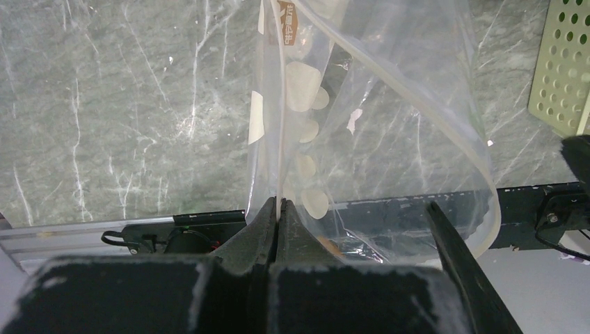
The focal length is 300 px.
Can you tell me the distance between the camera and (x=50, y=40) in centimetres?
30.8

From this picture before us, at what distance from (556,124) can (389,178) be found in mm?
180

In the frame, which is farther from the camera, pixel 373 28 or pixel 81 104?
pixel 81 104

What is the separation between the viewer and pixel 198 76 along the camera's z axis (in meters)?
0.328

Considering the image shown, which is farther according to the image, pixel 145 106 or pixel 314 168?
pixel 314 168

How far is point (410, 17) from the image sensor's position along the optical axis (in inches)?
12.05

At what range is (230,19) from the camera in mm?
299

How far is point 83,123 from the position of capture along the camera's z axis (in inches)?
14.05

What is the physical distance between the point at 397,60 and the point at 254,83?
15.9cm

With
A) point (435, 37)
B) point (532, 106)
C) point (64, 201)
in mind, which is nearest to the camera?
point (435, 37)

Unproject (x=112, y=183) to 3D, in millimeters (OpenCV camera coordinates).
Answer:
(-246, 20, 403)

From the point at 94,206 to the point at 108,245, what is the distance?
2.95 inches

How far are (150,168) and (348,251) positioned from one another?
29.4 cm

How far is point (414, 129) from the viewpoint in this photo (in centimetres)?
36.4

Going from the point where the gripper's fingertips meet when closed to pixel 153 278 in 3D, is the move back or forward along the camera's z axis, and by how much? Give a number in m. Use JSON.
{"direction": "back", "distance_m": 0.116}

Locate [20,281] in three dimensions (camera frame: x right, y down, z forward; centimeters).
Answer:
(-44.8, 18.4, 48.7)

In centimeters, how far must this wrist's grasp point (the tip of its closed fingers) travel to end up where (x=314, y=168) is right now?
25.0

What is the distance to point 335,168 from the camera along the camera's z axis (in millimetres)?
394

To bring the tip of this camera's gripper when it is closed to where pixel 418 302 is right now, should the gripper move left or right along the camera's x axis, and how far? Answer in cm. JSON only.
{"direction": "right", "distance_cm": 1.9}

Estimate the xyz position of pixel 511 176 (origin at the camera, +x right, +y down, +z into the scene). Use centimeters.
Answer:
(29.4, 1.0, 40.2)

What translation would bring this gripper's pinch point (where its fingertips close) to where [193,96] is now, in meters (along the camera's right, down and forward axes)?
(-0.109, -0.100, 0.191)

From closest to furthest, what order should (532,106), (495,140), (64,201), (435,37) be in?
(435,37)
(532,106)
(495,140)
(64,201)

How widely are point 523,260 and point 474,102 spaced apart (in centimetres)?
31.6

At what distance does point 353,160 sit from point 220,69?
193 millimetres

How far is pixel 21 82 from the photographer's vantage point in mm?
330

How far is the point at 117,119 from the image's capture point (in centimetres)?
35.4

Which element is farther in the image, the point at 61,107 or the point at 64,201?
the point at 64,201
